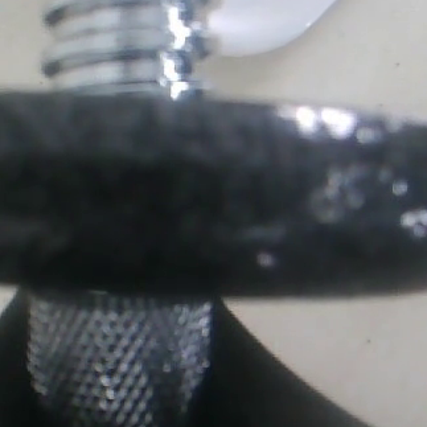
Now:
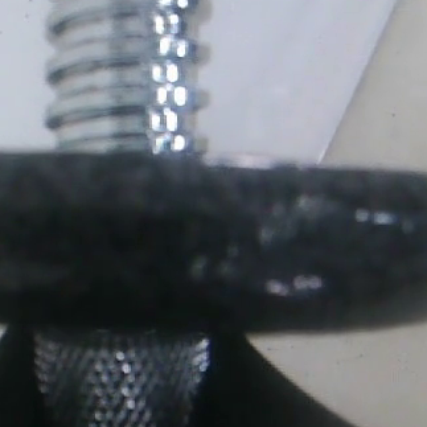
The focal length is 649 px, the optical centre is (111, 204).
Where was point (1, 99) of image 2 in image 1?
out of view
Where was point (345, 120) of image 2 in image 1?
out of view
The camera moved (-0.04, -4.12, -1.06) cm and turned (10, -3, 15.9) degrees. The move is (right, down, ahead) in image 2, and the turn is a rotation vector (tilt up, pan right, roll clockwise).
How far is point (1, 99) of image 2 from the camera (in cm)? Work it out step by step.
Match in image 1: out of view, so can't triangulate
Depth by eye ≈ 26.2 cm
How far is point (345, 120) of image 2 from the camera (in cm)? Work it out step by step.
Match in image 1: out of view, so can't triangulate
Depth by eye ≈ 23.2 cm
